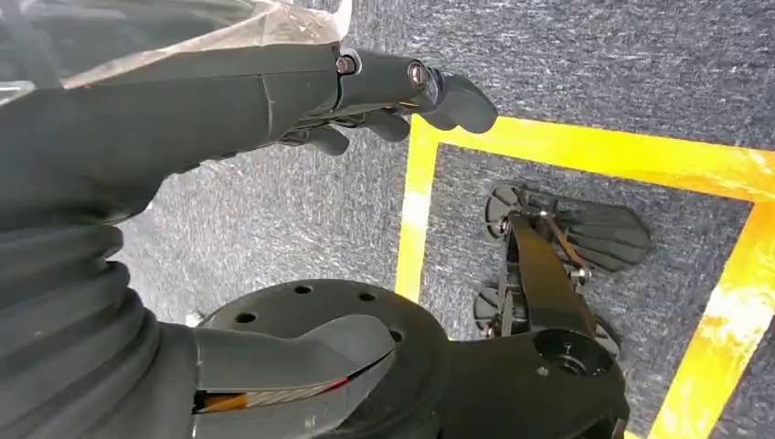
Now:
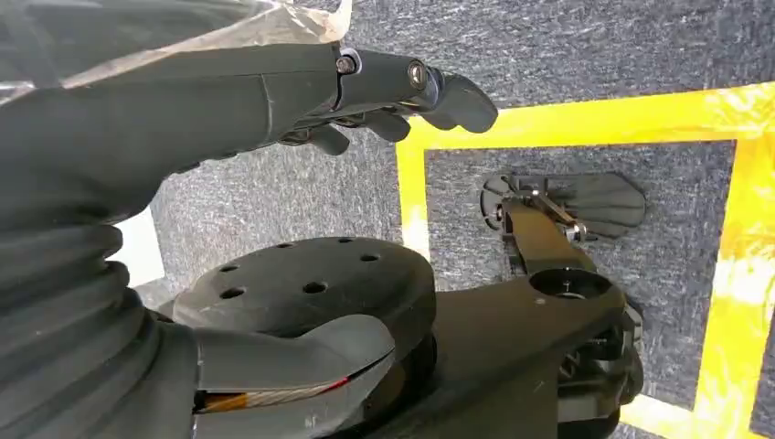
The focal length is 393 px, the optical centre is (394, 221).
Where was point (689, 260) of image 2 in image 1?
[677, 305]
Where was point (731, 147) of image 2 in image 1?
[747, 208]
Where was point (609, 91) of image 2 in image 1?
[638, 125]
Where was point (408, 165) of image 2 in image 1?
[419, 153]
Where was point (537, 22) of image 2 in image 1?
[582, 37]
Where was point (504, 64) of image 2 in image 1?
[538, 73]
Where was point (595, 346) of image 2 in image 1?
[588, 426]
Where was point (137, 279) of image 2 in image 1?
hidden
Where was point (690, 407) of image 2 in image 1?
[644, 435]
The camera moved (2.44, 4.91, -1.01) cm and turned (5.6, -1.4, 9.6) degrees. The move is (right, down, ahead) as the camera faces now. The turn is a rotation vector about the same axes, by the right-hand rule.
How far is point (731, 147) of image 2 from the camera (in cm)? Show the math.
Same point in image 1: (747, 208)
Lens distortion: small
Without the rotation = (747, 208) rotated by (-5.6, 1.4, -9.6) degrees = (758, 186)
Shift in y = 186 - 147 = 39 px
Pixels from centre = 186 - 221 = -35 px
Depth = (focal length · move down - pixels from centre · move ahead) / shift = (393 · 4.91 - (-35) · (-1.01)) / 39 = (1929.63 - 35.35) / 39 = 1894.28 / 39 = 48.6 cm
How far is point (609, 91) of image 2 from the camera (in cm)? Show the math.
Same point in image 1: (638, 125)
Lens distortion: small
Without the rotation = (638, 125) rotated by (-5.6, 1.4, -9.6) degrees = (629, 124)
Shift in y = 124 - 91 = 33 px
Pixels from centre = 124 - 221 = -97 px
Depth = (focal length · move down - pixels from centre · move ahead) / shift = (393 · 4.91 - (-97) · (-1.01)) / 33 = (1929.63 - 97.97) / 33 = 1831.66 / 33 = 55.5 cm
